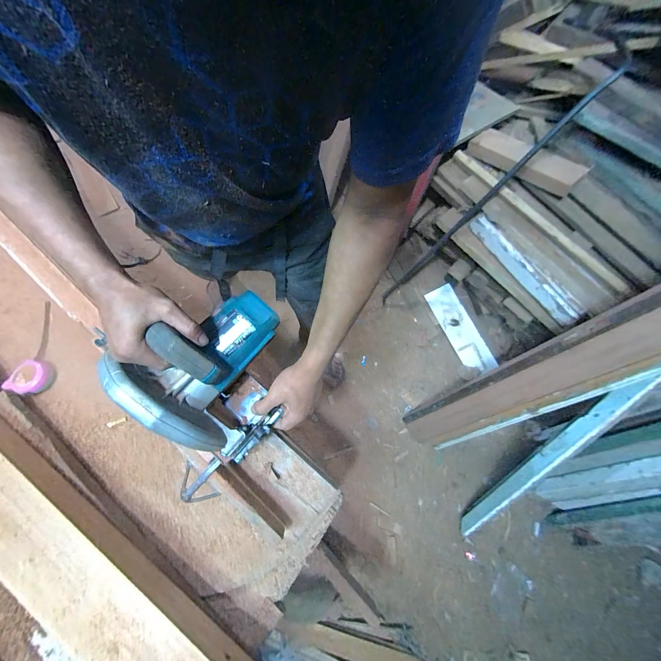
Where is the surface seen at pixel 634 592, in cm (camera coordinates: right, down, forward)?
(104.0, 89.5, 95.0)

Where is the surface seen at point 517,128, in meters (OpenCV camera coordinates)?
(0.721, -0.777, 1.069)

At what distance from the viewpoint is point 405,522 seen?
102.1 centimetres

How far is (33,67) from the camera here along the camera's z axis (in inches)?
7.14

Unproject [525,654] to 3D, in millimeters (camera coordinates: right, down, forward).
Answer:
(617, 1021, 876)

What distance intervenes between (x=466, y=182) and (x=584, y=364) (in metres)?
0.692

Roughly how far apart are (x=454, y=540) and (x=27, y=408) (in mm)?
1279

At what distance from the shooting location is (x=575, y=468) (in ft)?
2.891

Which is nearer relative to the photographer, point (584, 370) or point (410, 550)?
point (584, 370)

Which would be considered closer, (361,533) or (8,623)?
(8,623)

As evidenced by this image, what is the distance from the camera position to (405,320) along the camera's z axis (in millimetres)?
1271

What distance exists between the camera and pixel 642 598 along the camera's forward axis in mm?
946

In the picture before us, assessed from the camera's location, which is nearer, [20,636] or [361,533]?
[20,636]

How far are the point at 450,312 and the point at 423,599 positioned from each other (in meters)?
1.058

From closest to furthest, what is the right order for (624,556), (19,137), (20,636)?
(19,137) → (20,636) → (624,556)

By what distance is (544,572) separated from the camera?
38.06 inches

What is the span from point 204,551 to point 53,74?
653mm

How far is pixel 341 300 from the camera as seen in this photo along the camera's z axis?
388 mm

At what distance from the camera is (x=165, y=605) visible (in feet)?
1.337

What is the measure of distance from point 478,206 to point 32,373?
1283 millimetres

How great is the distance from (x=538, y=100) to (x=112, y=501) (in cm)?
178.5

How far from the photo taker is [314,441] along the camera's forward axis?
3.659ft

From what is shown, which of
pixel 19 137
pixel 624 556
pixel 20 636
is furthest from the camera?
pixel 624 556
